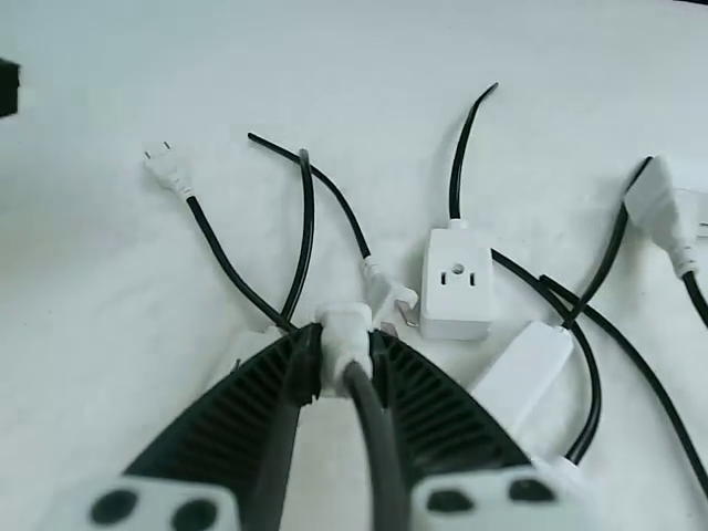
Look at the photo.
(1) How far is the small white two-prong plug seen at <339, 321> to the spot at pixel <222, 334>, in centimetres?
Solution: 12.1
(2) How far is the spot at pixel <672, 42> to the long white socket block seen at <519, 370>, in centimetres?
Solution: 27.4
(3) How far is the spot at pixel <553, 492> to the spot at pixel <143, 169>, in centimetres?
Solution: 30.3
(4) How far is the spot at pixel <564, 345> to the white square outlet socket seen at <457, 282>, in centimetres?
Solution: 4.9
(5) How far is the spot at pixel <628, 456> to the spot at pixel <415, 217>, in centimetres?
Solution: 14.0
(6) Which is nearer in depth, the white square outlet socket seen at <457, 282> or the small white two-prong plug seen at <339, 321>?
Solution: small white two-prong plug
